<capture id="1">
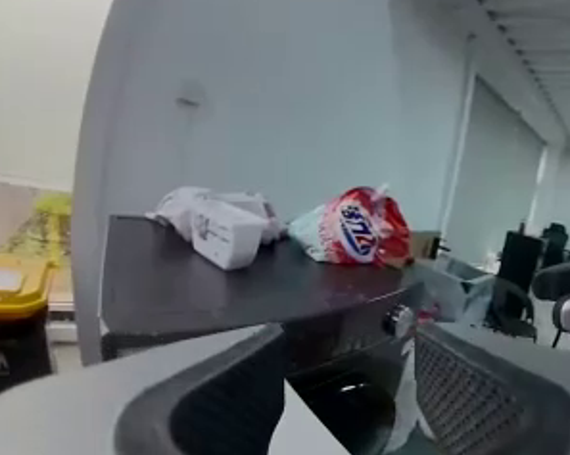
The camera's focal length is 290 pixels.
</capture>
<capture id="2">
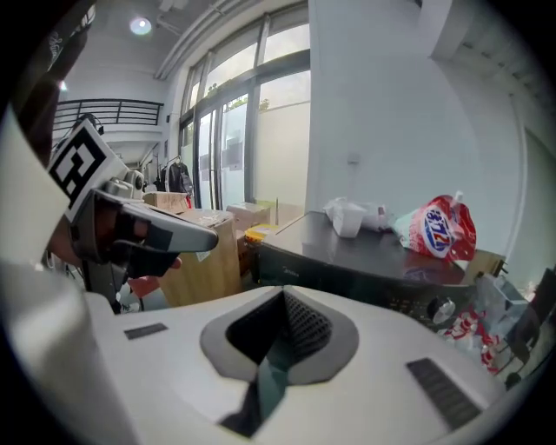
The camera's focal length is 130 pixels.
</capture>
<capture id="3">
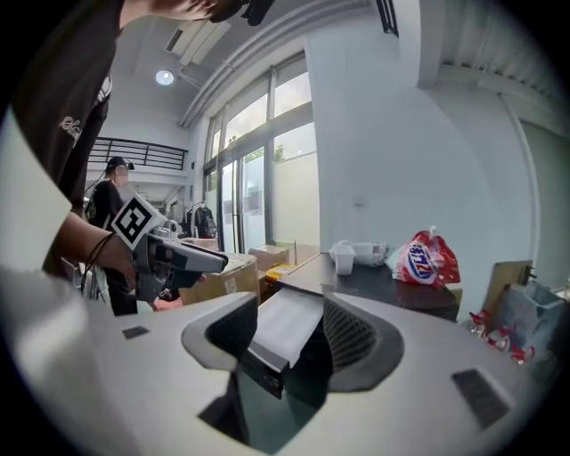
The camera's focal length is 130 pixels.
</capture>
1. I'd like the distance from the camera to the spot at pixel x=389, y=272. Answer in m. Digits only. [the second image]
0.21
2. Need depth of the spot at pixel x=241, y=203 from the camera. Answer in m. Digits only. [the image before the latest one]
1.66
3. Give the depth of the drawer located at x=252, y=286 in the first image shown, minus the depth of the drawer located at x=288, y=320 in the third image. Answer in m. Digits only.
0.17
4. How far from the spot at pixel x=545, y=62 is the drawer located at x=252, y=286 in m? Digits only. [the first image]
3.61
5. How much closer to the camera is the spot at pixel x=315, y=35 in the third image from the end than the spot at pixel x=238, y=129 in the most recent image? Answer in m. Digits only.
1.37
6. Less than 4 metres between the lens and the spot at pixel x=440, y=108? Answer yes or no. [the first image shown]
yes
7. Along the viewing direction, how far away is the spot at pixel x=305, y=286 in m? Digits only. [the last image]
0.42
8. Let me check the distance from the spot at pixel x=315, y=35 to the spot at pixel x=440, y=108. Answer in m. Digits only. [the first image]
1.19
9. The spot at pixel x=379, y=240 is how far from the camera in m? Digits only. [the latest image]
1.00
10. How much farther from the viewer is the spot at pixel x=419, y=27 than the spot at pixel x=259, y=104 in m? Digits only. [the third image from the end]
0.29
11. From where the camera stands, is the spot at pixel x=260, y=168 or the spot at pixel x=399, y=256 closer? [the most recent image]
spot at pixel x=399, y=256
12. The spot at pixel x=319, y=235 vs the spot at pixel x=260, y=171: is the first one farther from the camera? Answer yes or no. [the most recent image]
no
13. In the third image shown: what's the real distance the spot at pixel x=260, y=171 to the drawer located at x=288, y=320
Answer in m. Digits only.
2.34
